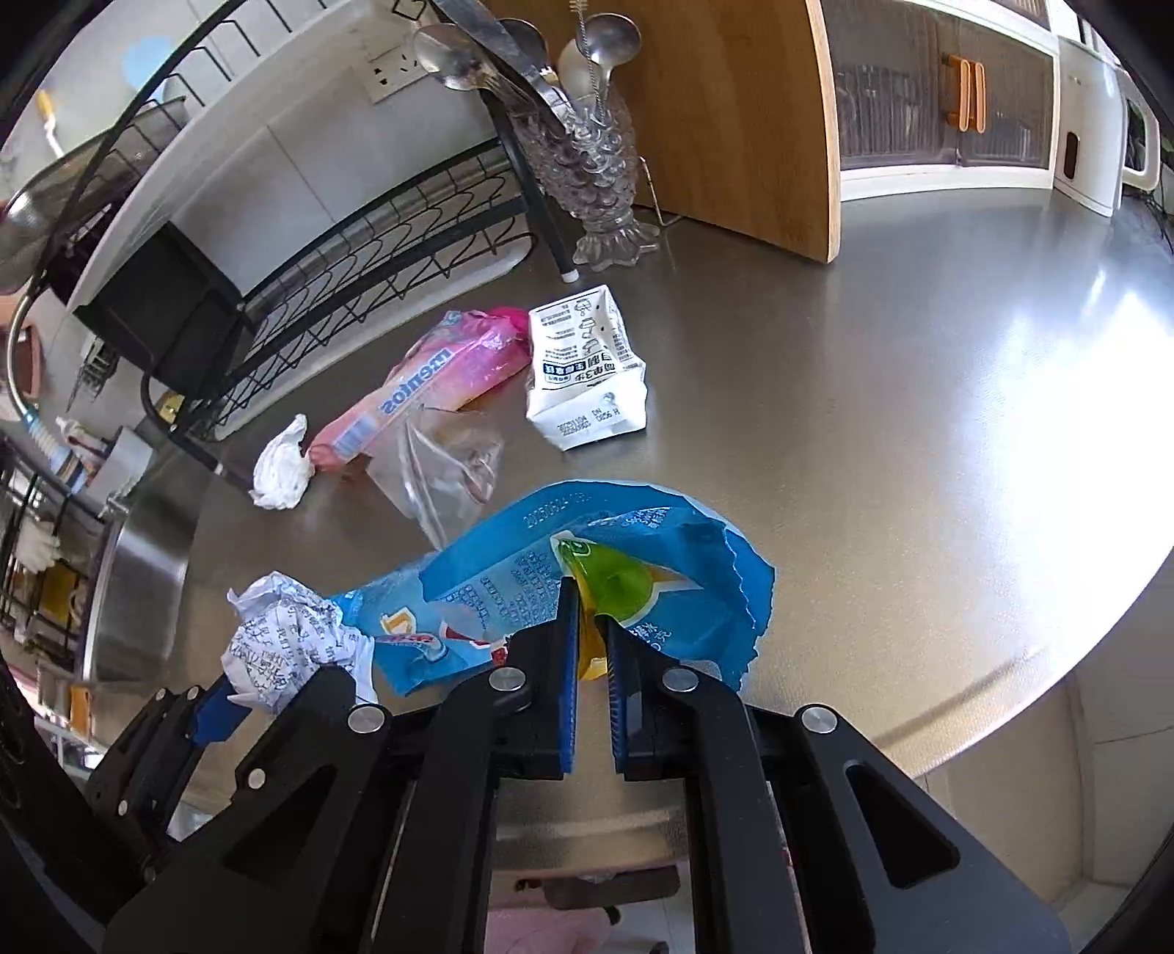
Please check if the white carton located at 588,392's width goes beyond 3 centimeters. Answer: Yes.
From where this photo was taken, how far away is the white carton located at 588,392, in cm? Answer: 19.0 centimeters, roughly.
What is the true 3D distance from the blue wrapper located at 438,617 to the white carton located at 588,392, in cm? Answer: Roughly 10.9 centimeters in a straight line.
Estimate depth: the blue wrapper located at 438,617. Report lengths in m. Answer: The blue wrapper located at 438,617 sits about 0.140 meters away.
